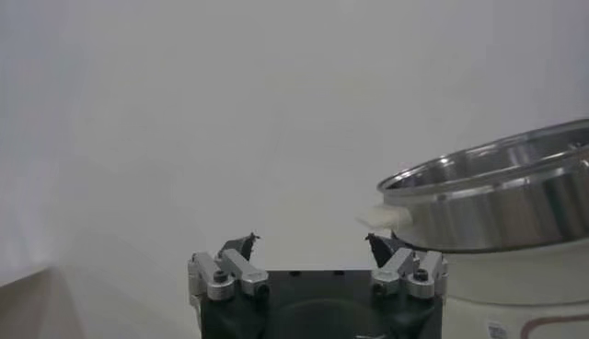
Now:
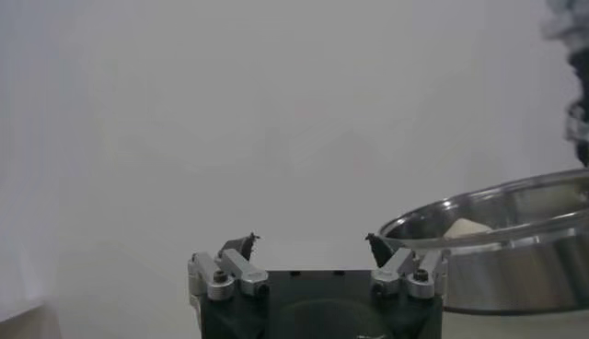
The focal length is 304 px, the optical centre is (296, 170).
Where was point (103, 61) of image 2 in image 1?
[91, 21]
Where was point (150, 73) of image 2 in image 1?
[141, 34]
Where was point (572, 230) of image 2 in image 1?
[560, 170]
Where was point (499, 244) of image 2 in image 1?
[491, 186]
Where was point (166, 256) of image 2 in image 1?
[167, 219]
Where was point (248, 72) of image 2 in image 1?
[243, 31]
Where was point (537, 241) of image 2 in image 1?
[527, 182]
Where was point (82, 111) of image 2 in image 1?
[73, 76]
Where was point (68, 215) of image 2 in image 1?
[68, 181]
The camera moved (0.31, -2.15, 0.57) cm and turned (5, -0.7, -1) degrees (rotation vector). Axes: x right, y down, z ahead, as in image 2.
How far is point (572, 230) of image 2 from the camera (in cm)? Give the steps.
Same point in image 1: (560, 170)
Lens distortion: small
With the camera's turn undone = (560, 170) rotated by (-5, 0.7, 1) degrees = (568, 201)
Parallax in y = 201 − 230 = -29 px
Pixels from centre = 201 − 170 = 31 px
Depth = (focal length × move down − pixels from centre × move ahead) / parallax = (304 × (-2.15) − 31 × 0.57) / (-29) = (-653.6 − 17.67) / (-29) = -671.27 / (-29) = 23.1 cm
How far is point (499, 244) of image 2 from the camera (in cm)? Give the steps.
Same point in image 1: (491, 186)
Lens distortion: small
With the camera's turn undone = (491, 186) rotated by (-5, 0.7, 1) degrees = (498, 217)
Parallax in y = 217 − 244 = -27 px
Pixels from centre = 217 − 170 = 47 px
Depth = (focal length × move down − pixels from centre × move ahead) / parallax = (304 × (-2.15) − 47 × 0.57) / (-27) = (-653.6 − 26.79) / (-27) = -680.39 / (-27) = 25.2 cm
